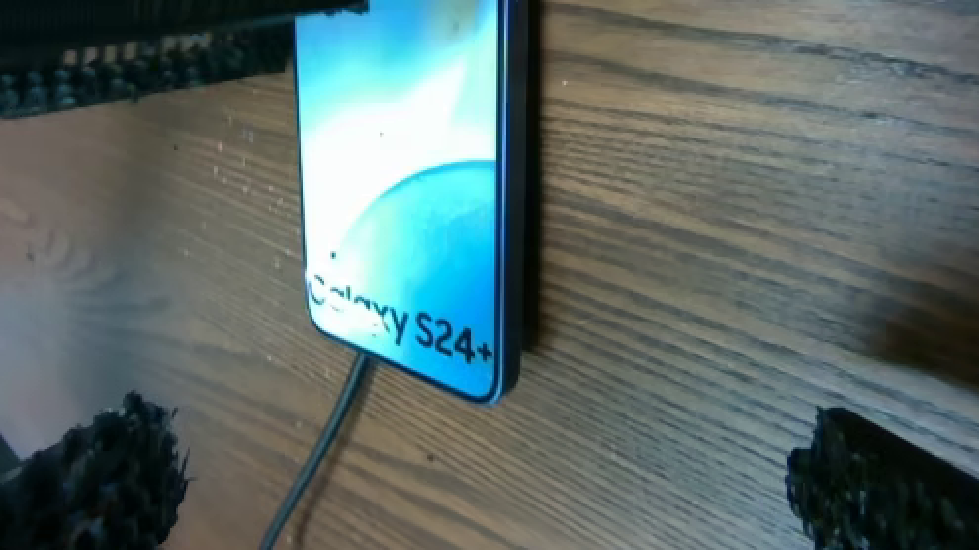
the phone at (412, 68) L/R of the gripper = Left.
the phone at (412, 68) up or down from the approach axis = Up.
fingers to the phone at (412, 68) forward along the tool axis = 7.6 centimetres.
